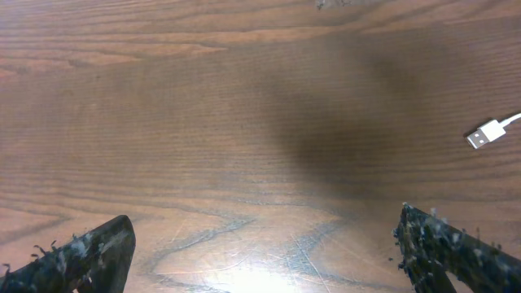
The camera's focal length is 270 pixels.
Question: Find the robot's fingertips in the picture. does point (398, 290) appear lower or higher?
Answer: lower

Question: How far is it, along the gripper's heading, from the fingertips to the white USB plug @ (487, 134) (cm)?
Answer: around 12.9 centimeters

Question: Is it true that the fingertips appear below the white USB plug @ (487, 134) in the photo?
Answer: yes

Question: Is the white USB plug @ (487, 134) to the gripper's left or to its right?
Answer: right

